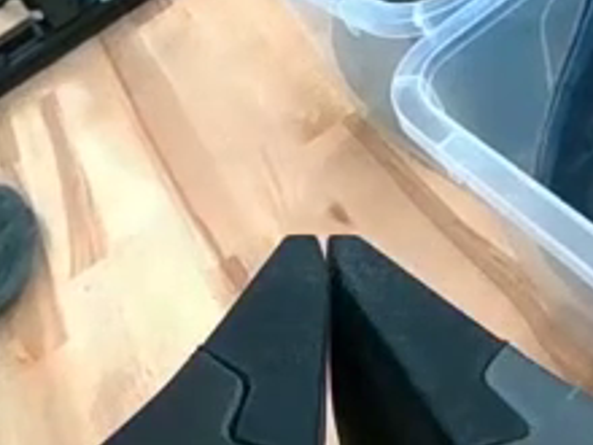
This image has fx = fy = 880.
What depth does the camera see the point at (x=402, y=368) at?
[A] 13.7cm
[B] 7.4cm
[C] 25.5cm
B
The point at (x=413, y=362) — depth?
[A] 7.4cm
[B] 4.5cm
A
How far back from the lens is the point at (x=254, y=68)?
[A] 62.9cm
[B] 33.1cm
A
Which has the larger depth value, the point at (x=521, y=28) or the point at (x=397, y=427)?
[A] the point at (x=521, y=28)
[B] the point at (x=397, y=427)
A
